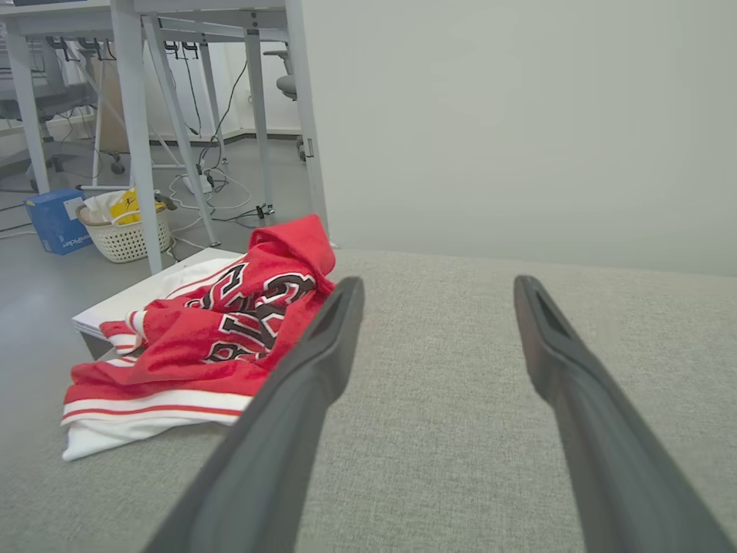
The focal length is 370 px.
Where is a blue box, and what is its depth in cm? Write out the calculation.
Position in the image: (60, 229)
Endpoints: (52, 192), (68, 251)
Apparent span = sqrt((68 - 52)^2 + (251 - 192)^2) = 61 px
True span: about 21.0 cm
Distance from the camera = focal length * true span / apparent span = 370 * 21.0 / 61 = 127.4 cm
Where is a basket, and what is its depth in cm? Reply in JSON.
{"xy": [118, 239], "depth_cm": 121.3}
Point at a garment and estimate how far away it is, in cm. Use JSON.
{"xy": [230, 316], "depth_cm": 28.2}
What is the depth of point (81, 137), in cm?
229.5
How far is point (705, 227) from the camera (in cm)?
63.0
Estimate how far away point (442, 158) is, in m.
0.664
